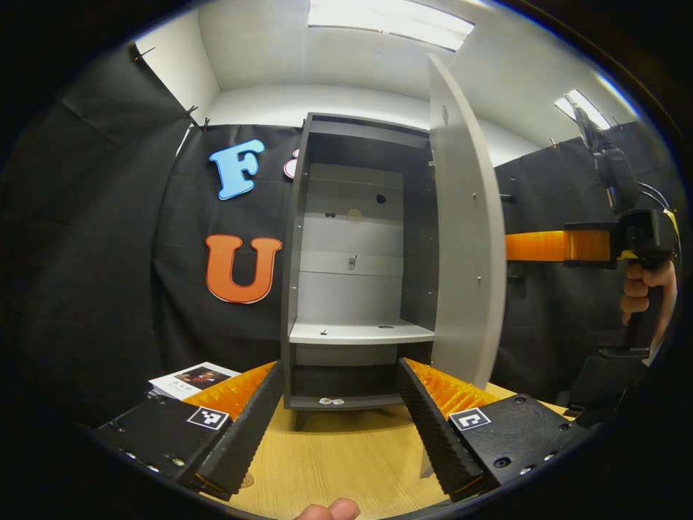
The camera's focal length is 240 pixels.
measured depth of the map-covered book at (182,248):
Map-covered book not visible
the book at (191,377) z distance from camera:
0.485 m
